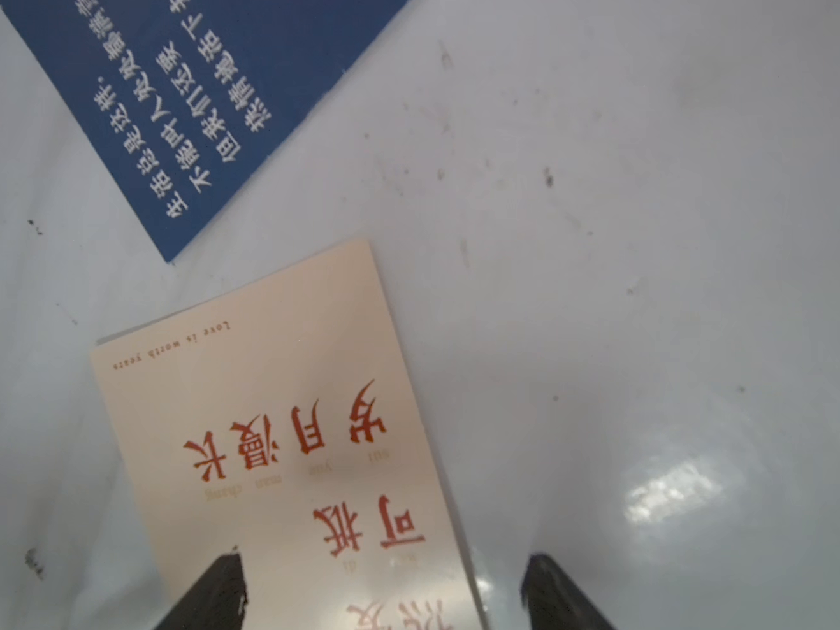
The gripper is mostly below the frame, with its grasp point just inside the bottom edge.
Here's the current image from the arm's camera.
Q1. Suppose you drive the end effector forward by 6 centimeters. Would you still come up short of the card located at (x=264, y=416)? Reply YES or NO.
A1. NO

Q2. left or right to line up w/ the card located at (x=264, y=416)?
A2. Left

